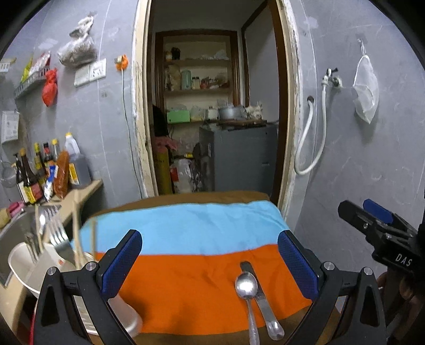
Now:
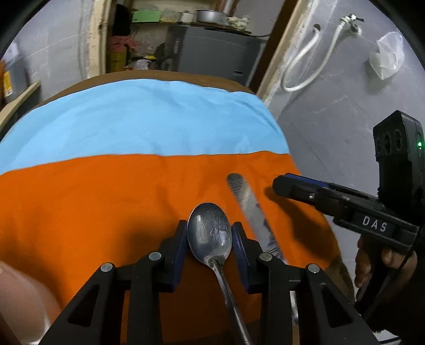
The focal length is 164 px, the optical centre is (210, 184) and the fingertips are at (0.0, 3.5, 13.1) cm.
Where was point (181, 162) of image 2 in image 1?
[215, 258]
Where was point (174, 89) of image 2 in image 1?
[209, 210]
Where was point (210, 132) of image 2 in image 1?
[231, 239]
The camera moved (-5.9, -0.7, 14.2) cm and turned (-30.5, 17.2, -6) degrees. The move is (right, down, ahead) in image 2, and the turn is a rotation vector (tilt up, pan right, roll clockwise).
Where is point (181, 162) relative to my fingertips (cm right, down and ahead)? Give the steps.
Same point in image 1: (215, 258)
Lens distortion: too large to triangulate
Depth: about 15.1 cm
Right of the camera = (x - centre x) * depth / focal length = (181 - 210) * 15.1 / 164 = -2.7 cm
Down from the camera = (y - centre y) * depth / focal length = (162 - 184) * 15.1 / 164 = -2.0 cm
Offset = (right, down, depth) - fingertips = (-2.7, -2.0, 15.1) - (0.0, 3.5, 13.1) = (-2.7, -5.5, 2.0) cm
Would closing now pinch that exact spot? no
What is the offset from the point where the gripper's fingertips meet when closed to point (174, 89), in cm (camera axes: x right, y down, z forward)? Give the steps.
Same point in image 1: (209, 210)
Lens distortion: too large to triangulate
Depth: about 20.7 cm
Right of the camera: about -5.2 cm
Down from the camera: about -14.1 cm
Offset = (right, down, depth) - fingertips = (-5.2, -14.1, 20.7) - (0.0, 3.5, 13.1) = (-5.2, -17.6, 7.6) cm
Would closing now pinch that exact spot? no
